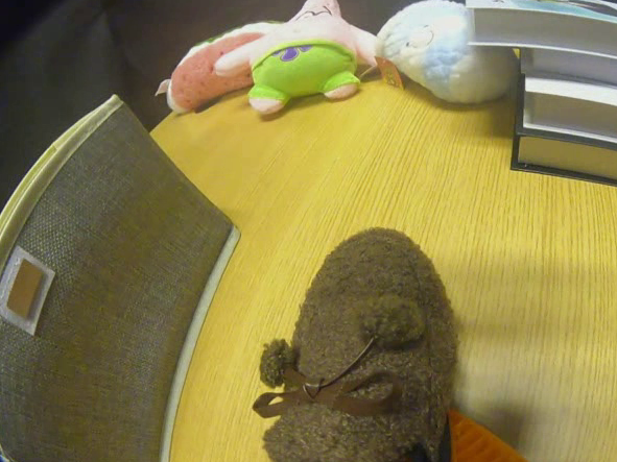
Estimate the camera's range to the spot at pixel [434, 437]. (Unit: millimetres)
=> Maybe 92 mm.
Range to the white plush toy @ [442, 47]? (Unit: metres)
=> Maybe 0.260 m.
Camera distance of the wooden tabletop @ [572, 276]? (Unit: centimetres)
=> Depth: 16.1 cm.
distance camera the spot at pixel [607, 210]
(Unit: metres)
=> Depth: 0.177 m.
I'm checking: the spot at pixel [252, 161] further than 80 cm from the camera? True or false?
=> false
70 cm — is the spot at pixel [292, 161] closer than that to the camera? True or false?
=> true
